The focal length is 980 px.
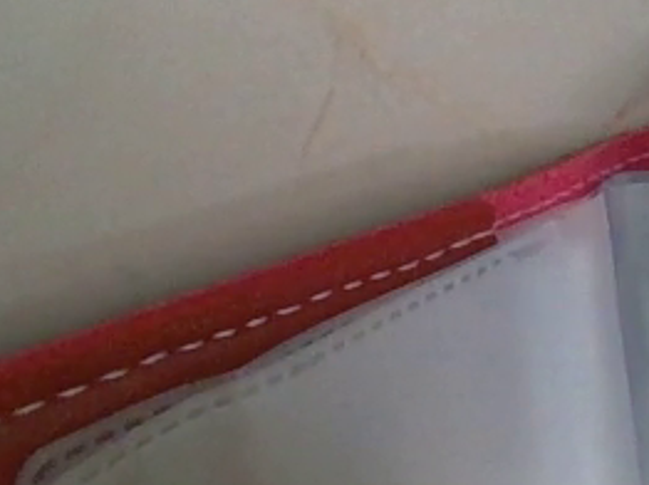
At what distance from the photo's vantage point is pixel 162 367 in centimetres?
7.5

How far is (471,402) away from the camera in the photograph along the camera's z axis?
0.094 meters

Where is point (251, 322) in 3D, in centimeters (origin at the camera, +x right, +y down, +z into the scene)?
(-0.6, 0.7, 7.9)

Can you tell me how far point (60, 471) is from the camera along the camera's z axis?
0.231ft

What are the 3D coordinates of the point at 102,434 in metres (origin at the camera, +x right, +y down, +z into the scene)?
(-0.016, 0.014, 0.072)

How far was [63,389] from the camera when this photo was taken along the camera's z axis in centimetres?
7.0

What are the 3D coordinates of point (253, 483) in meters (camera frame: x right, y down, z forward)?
(-0.006, 0.020, 0.080)

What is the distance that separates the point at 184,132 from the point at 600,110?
5.0 cm

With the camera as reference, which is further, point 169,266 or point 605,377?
point 605,377

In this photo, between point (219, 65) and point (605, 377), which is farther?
point (605, 377)

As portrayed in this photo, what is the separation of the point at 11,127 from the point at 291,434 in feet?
0.104

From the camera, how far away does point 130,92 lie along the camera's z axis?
75mm

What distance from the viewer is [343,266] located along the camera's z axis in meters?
0.084

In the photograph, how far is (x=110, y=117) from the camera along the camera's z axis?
0.074 m

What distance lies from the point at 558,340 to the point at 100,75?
54mm

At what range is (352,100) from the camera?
3.41 inches

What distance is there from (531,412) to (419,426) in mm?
16

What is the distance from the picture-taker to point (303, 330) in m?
0.082

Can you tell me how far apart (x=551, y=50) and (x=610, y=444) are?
1.76 inches
